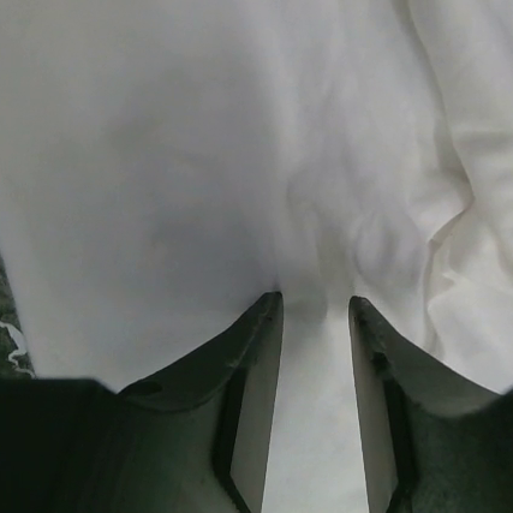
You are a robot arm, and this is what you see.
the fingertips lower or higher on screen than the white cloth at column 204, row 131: lower
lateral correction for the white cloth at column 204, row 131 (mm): left by 29
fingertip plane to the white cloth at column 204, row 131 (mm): 21
